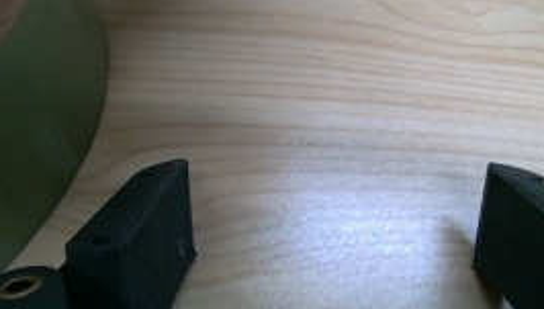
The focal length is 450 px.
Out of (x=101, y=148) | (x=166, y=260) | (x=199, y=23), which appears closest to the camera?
(x=166, y=260)

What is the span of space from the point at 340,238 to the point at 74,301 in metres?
0.062

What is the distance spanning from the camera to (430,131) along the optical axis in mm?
122

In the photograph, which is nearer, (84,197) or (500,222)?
(500,222)

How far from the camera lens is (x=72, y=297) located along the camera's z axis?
65 millimetres

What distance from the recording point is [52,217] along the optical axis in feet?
0.372

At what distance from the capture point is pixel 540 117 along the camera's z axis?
12.4cm

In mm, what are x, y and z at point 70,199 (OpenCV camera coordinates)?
(-51, 11, 116)

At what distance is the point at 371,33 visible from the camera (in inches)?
5.57

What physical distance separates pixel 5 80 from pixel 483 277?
0.112m

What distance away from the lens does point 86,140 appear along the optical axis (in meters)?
0.122

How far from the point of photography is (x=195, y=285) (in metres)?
0.104

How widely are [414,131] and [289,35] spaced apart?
50 mm

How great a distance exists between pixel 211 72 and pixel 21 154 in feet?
0.187

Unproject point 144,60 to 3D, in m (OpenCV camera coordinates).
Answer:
(-0.039, -0.029, 0.139)

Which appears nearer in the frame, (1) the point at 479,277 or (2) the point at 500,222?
(2) the point at 500,222

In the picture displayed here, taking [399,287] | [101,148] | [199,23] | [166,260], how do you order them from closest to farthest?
[166,260] < [399,287] < [101,148] < [199,23]

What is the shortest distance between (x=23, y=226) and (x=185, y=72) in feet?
0.197

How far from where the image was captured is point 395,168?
0.384 feet

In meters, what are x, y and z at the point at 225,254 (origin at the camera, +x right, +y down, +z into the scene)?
(-0.011, 0.024, 0.107)

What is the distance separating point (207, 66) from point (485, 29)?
0.296ft

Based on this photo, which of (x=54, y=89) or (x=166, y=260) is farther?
(x=54, y=89)

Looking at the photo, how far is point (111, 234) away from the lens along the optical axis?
0.067 metres
